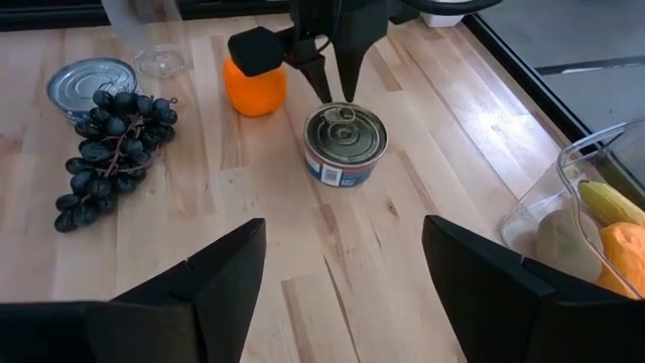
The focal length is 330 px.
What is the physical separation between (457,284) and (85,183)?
314 millimetres

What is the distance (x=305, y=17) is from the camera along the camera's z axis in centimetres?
28.5

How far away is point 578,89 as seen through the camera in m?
1.909

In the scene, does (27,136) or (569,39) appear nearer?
(27,136)

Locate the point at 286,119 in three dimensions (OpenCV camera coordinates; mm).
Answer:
(-41, -70, 392)

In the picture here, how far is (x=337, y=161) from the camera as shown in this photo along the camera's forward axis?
307 millimetres

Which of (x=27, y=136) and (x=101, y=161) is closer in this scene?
(x=101, y=161)

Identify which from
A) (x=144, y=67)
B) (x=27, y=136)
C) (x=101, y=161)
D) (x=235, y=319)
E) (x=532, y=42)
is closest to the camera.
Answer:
(x=235, y=319)

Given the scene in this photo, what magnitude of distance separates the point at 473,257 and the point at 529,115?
17.94 inches

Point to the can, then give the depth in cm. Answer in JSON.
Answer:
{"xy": [346, 144], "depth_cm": 31.7}

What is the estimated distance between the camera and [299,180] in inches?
13.59

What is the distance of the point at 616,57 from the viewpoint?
213.2cm

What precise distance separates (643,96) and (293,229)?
2.581 meters

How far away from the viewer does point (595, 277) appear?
10.84 inches

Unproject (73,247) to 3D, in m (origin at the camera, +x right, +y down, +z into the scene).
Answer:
(-0.215, 0.060, 0.281)

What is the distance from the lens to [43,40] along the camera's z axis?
0.425 m

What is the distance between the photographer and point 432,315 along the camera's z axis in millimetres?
283

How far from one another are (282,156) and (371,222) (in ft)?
0.390
